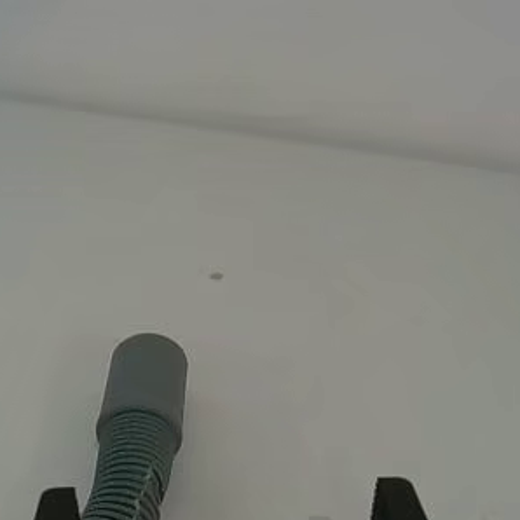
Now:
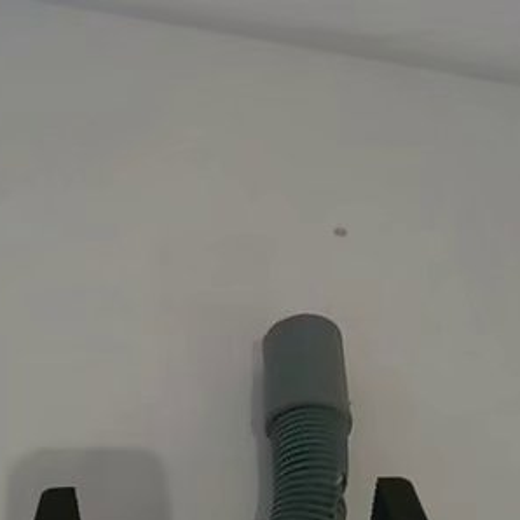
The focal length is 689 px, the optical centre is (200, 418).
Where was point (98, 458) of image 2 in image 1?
out of view
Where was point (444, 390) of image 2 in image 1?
[281, 402]
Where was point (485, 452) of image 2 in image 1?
[314, 457]
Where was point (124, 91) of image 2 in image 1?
[25, 159]
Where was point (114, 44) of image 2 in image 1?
[25, 123]
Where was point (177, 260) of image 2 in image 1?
[44, 295]
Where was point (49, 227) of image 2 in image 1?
out of view
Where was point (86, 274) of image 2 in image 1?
out of view
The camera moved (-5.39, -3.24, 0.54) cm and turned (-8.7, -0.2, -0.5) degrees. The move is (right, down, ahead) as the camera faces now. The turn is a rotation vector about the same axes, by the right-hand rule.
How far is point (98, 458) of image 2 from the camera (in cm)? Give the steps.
Match in image 1: out of view, so can't triangulate
Depth ≈ 21.7 cm
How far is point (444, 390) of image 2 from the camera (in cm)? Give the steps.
Match in image 1: (281, 402)
Lens distortion: small
Corrected for the turn = (281, 402) rotated by (8.7, 0.2, 0.5) degrees = (285, 297)
Disparity in x = 285 − 444 = -159 px
Pixels from centre = 285 − 200 = 85 px
Depth = (focal length × move right − pixels from centre × move ahead) / disparity = (689 × (-5.39) − 85 × 0.54) / (-159) = (-3713.71 − 45.9) / (-159) = -3759.61 / (-159) = 23.6 cm
